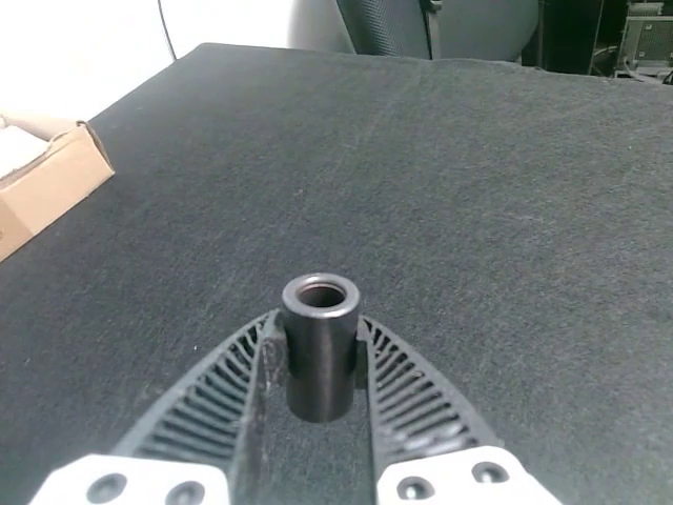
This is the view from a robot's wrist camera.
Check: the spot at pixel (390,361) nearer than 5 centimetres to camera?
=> no
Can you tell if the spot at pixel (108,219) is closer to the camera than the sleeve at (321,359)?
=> no
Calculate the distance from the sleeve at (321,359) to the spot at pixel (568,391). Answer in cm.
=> 14.4 centimetres
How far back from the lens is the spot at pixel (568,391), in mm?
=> 211 millimetres
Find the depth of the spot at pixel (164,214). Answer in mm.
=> 355 millimetres
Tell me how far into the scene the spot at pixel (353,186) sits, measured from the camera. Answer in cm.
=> 33.9 centimetres
